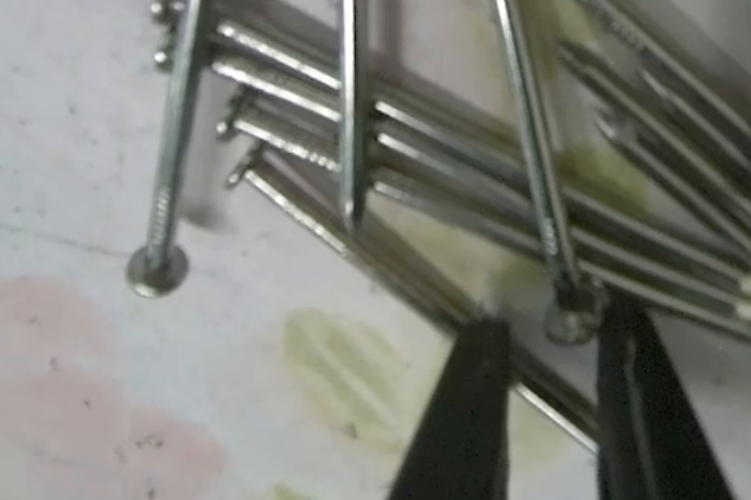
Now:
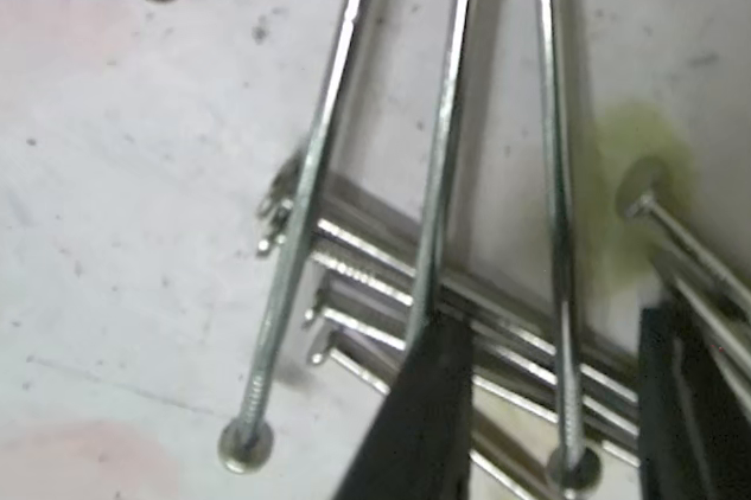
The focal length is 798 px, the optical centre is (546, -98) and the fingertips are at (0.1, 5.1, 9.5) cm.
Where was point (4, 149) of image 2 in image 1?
out of view
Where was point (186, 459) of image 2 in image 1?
[116, 314]
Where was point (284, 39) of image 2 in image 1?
out of view
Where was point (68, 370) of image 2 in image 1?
out of view
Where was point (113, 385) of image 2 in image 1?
[34, 235]
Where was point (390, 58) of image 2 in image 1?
out of view
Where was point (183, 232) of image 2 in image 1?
[83, 49]
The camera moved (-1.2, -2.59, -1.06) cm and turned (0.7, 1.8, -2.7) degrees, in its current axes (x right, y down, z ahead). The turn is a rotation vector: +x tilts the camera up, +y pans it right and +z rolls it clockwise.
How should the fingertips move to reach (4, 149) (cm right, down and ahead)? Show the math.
Match in image 1: out of view, so can't triangulate
Depth by eye ≈ 10.7 cm
Right of the camera ≈ -7.3 cm
Down from the camera ≈ 3.1 cm
From the fingertips = (right, down, depth) − fingertips = (-7.3, 3.1, 10.7) − (0.1, 5.1, 9.5) = (-7.4, -2.0, 1.2) cm
Is that point where the fingertips would close? no
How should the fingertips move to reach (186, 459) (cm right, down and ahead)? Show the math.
Match in image 1: (116, 314)
Lens distortion: small
With the camera's turn undone = (116, 314) rotated by (-0.7, -1.8, 2.7) degrees = (60, 312)
Shift in y = 312 − 459 = -147 px
Pixels from centre = 312 − (-98) = 410 px
Depth = (focal length × move down − pixels from centre × move ahead) / shift = (798 × (-2.59) − 410 × (-1.06)) / (-147) = (-2066.82 − (-434.6)) / (-147) = -1632.22 / (-147) = 11.1 cm
Right of the camera ≈ -5.1 cm
Down from the camera ≈ 7.2 cm
From the fingertips = (right, down, depth) − fingertips = (-5.1, 7.2, 11.1) − (0.1, 5.1, 9.5) = (-5.2, 2.1, 1.6) cm
Is that point where the fingertips would close? no
